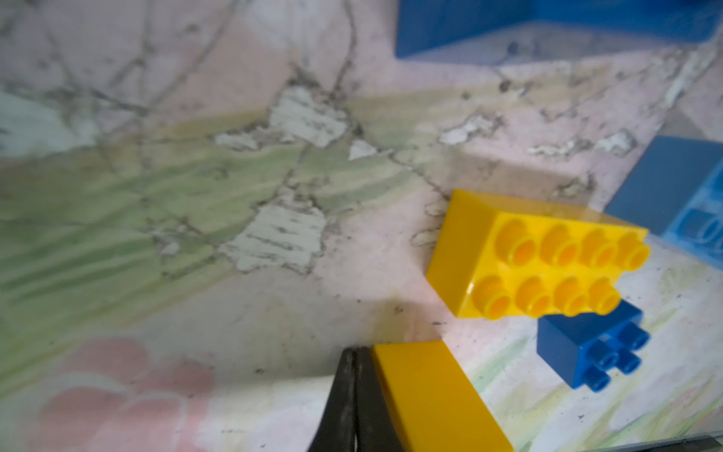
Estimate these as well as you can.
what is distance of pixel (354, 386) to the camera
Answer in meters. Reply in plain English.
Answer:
Along the camera's viewing axis, pixel (354, 386) is 0.08 m out.
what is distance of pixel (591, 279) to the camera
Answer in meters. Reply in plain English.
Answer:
Along the camera's viewing axis, pixel (591, 279) is 0.08 m out.
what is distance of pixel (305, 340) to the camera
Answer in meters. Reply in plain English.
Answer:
Along the camera's viewing axis, pixel (305, 340) is 0.09 m out.
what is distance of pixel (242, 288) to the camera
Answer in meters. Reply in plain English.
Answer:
Along the camera's viewing axis, pixel (242, 288) is 0.07 m out.
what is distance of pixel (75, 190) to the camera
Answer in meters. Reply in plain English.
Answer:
Along the camera's viewing axis, pixel (75, 190) is 0.05 m out.
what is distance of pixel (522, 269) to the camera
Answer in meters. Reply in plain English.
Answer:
Along the camera's viewing axis, pixel (522, 269) is 0.07 m out.
